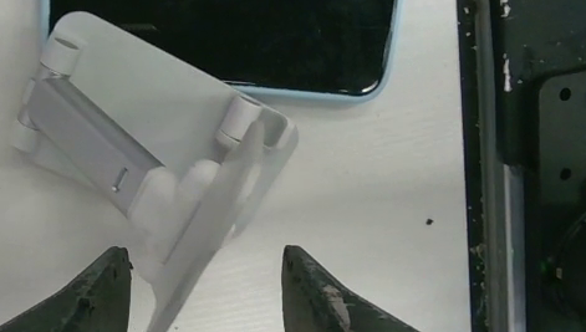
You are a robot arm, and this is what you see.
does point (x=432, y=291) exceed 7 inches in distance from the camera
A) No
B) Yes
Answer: B)
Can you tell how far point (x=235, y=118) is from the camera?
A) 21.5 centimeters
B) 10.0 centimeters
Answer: A)
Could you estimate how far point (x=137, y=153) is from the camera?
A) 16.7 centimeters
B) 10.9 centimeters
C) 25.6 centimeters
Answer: A)
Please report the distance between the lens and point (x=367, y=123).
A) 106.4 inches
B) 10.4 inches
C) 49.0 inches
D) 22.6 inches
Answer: B)
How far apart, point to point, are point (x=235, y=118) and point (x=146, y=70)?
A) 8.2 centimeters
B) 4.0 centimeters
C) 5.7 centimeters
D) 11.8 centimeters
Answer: B)
